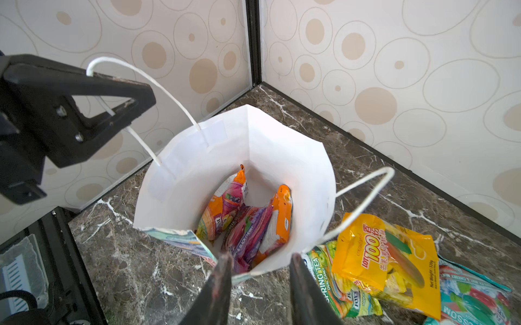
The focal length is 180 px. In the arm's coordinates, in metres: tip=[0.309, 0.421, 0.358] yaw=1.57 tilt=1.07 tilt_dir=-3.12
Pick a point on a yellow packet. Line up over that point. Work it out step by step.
Yellow packet: pixel (386, 257)
Spot straight below the gripper: (266, 286)
Error right in the picture ≈ 0.218 m
Error up in the picture ≈ 0.036 m
Picture right, in the arm's axes = (cos(yaw), sin(yaw)) = (cos(1.57), sin(1.57)) = (0.001, 1.000)
Picture up, in the arm's axes = (-sin(yaw), cos(yaw)) = (-1.000, 0.001)
Move = error right × picture right + error up × picture up = 0.218 × (0.001, 1.000) + 0.036 × (-1.000, 0.001) = (-0.036, 0.218) m
Target = tip + move = (0.309, 0.421) + (-0.036, 0.218) = (0.273, 0.639) m
Length of the move = √((-0.036)² + 0.218²) = 0.221 m
Lined up before moving (within 0.02 m)? 0.221 ≥ 0.02, so no
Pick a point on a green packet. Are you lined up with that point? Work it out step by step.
Green packet: pixel (351, 302)
Spot straight below the gripper: (266, 286)
Error right in the picture ≈ 0.157 m
Error up in the picture ≈ -0.026 m
Picture right, in the arm's axes = (cos(yaw), sin(yaw)) = (cos(1.57), sin(1.57)) = (0.001, 1.000)
Picture up, in the arm's axes = (-sin(yaw), cos(yaw)) = (-1.000, 0.001)
Move = error right × picture right + error up × picture up = 0.157 × (0.001, 1.000) + (-0.026) × (-1.000, 0.001) = (0.026, 0.157) m
Target = tip + move = (0.309, 0.421) + (0.026, 0.157) = (0.335, 0.578) m
Length of the move = √(0.026² + 0.157²) = 0.159 m
Lined up (within 0.02 m)? 0.159 ≥ 0.02, so no
